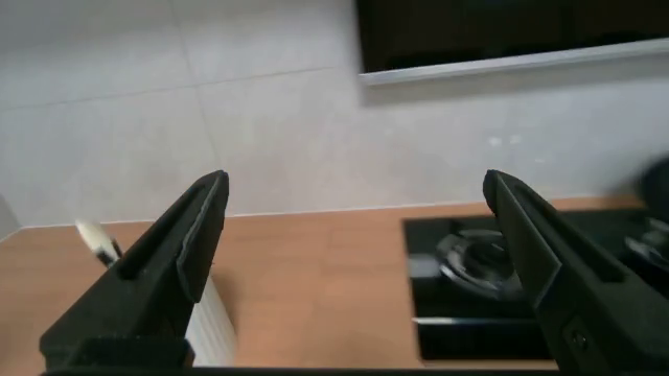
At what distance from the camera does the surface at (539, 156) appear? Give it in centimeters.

Roughly 91 cm

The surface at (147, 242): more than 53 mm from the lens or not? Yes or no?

Yes

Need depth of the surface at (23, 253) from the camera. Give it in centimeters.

Roughly 101 cm

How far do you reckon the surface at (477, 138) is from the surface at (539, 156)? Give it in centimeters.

Roughly 18 cm

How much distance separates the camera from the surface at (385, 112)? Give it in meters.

Roughly 0.89 m

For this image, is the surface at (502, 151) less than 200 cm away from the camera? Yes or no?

Yes

